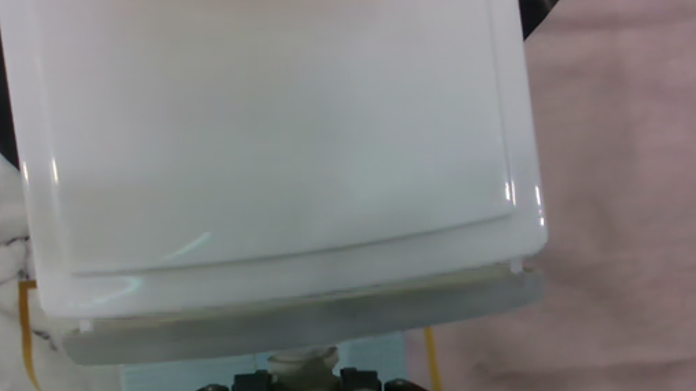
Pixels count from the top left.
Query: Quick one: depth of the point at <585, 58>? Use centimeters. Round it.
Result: about 41 centimeters
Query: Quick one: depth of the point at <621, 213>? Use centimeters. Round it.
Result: about 41 centimeters
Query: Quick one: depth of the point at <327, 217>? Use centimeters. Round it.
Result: about 20 centimeters
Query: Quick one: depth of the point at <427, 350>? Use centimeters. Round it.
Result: about 40 centimeters
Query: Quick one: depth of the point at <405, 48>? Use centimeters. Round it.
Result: about 20 centimeters
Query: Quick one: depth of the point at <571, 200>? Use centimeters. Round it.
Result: about 41 centimeters
